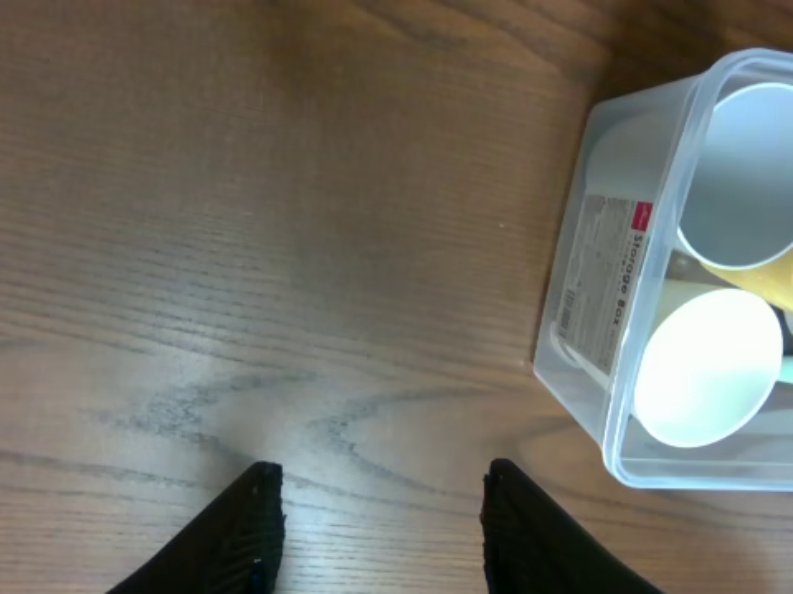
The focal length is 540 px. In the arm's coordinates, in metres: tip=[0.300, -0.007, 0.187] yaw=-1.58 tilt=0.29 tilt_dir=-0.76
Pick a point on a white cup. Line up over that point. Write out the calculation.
White cup: pixel (760, 182)
Where the gripper would land: (295, 271)
Gap right in the picture ~ 0.211 m
Gap up in the picture ~ 0.049 m
Picture right, in the arm's axes = (cos(yaw), sin(yaw)) = (cos(-1.58), sin(-1.58)) = (-0.009, -1.000)
Picture up, in the arm's axes = (-sin(yaw), cos(yaw)) = (1.000, -0.009)
Move = gap right * picture right + gap up * picture up = 0.211 * (-0.009, -1.000) + 0.049 * (1.000, -0.009) = (0.047, -0.211) m
Goal = tip + move = (0.300, -0.007) + (0.047, -0.211) = (0.347, -0.218) m
Length of the move = sqrt(0.047**2 + (-0.211)**2) = 0.216 m
Lined up before the move (within 0.02 m)? 0.216 >= 0.02, so no
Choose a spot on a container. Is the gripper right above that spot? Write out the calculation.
Container: pixel (625, 263)
Where the gripper would land: (295, 271)
Gap right in the picture ~ 0.138 m
Gap up in the picture ~ 0.014 m
Picture right, in the arm's axes = (cos(yaw), sin(yaw)) = (cos(-1.58), sin(-1.58)) = (-0.009, -1.000)
Picture up, in the arm's axes = (-sin(yaw), cos(yaw)) = (1.000, -0.009)
Move = gap right * picture right + gap up * picture up = 0.138 * (-0.009, -1.000) + 0.014 * (1.000, -0.009) = (0.013, -0.138) m
Goal = tip + move = (0.300, -0.007) + (0.013, -0.138) = (0.313, -0.145) m
Length of the move = sqrt(0.013**2 + (-0.138)**2) = 0.139 m
Lined up (within 0.02 m)? 0.139 >= 0.02, so no
